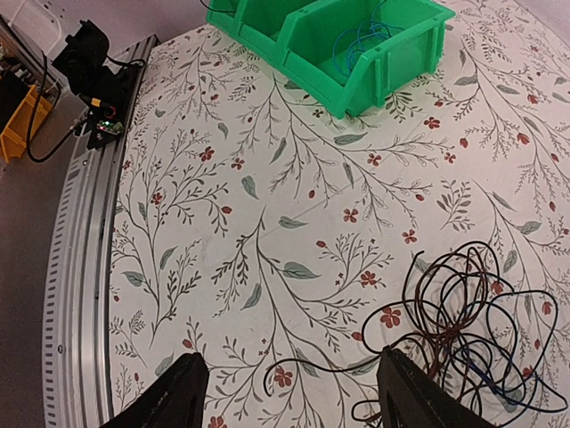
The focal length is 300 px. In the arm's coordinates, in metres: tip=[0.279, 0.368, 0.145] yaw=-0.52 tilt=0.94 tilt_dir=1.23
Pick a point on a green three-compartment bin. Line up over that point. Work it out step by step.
Green three-compartment bin: at (294, 33)
Where the gripper would land: (331, 360)
Error right in the image ≈ -0.005 m
Error up in the image ≈ 0.320 m
Image right, in the arm's axes = (cos(yaw), sin(yaw)) = (cos(-0.52), sin(-0.52)) = (0.868, -0.497)
Image up, in the arm's axes = (-sin(yaw), cos(yaw)) = (0.497, 0.868)
Move = error right * image right + error up * image up = -0.005 * (0.868, -0.497) + 0.320 * (0.497, 0.868) = (0.155, 0.280) m
Target = tip + move = (0.279, 0.368) + (0.155, 0.280) = (0.434, 0.648) m
Distance to move = sqrt(0.155^2 + 0.280^2) = 0.320 m
Lined up already (within 0.02 m)? 0.320 >= 0.02, so no
